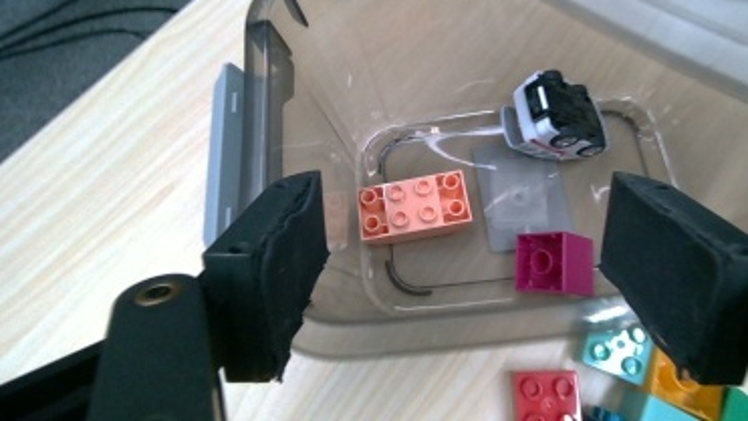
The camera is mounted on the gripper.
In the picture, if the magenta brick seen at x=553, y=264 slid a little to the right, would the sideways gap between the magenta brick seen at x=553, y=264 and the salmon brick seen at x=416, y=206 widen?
Yes
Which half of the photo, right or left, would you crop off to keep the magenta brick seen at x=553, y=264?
Left
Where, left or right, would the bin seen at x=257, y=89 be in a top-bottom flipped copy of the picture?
Left
